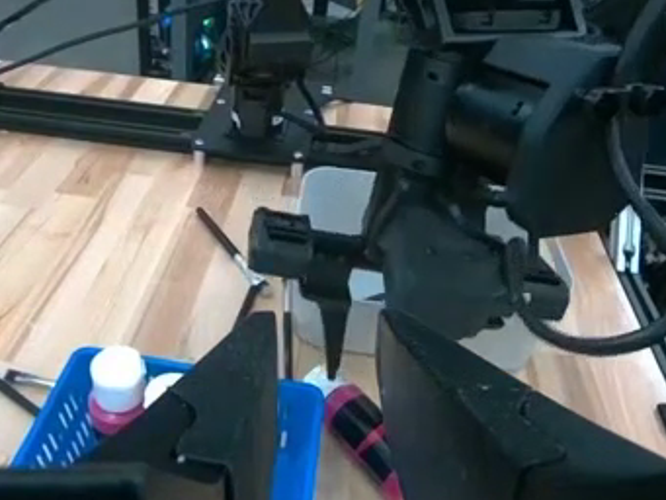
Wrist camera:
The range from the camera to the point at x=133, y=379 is 31 cm.
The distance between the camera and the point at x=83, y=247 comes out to 54 cm.
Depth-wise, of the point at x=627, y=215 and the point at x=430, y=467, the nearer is the point at x=430, y=467.
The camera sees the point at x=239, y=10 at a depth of 60 cm.
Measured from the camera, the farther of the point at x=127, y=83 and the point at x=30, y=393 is the point at x=127, y=83.
